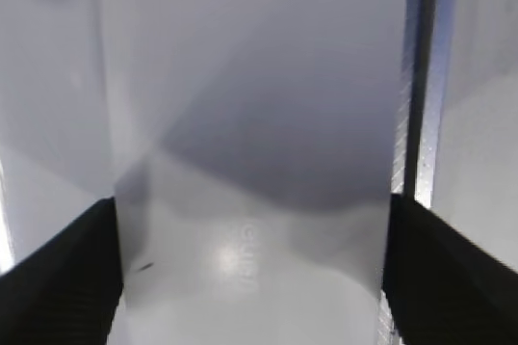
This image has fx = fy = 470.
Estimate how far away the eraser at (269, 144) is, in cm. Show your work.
Physical size ≈ 5.9 cm
Edge pixels: (113, 144), (393, 144)
Size in pixels = 393 - 113 = 280 px
Distance = focal length * physical size / size in pixels = 470 * 5.9 / 280 = 9.9 cm
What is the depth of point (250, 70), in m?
0.095
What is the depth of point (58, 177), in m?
0.138
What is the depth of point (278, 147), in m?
0.099
